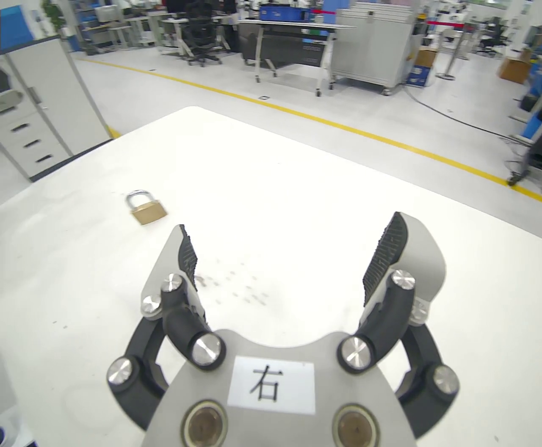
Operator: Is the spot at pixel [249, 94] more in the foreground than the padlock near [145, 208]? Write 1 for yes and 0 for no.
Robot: 0
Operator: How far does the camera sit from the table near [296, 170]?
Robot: 41 cm
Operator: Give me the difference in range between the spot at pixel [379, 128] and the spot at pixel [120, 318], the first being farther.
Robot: 179 cm
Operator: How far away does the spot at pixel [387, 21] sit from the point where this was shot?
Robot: 220 cm
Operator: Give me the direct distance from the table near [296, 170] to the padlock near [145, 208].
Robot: 28 cm
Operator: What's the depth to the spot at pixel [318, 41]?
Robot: 237 cm
